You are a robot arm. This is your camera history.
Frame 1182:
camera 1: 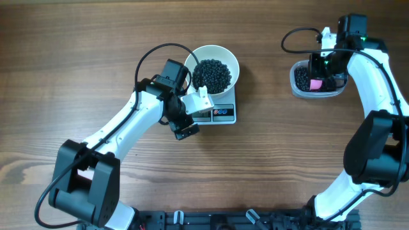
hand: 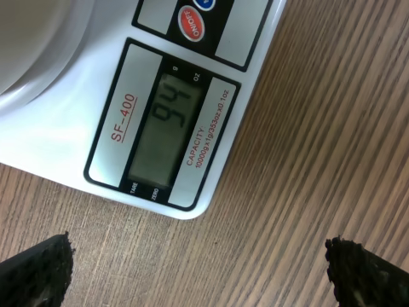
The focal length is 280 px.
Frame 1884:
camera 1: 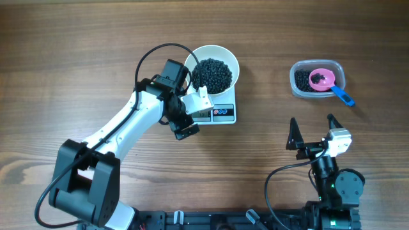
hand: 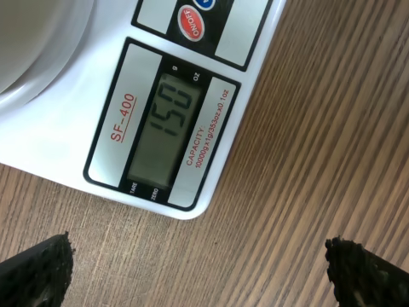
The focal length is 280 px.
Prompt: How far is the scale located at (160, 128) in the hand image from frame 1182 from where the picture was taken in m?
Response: 0.130 m

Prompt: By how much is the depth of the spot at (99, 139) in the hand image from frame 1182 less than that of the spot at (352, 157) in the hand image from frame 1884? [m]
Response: 0.028 m

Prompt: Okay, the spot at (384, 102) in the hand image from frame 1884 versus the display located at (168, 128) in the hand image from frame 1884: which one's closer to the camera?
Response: the display located at (168, 128) in the hand image from frame 1884

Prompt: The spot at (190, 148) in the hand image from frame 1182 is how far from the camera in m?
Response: 0.133 m

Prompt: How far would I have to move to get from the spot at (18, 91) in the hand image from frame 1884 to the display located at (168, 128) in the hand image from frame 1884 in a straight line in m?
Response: 0.063 m

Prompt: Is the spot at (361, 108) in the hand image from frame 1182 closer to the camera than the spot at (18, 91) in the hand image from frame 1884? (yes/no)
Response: no

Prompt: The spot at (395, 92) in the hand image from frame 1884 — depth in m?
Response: 0.150 m

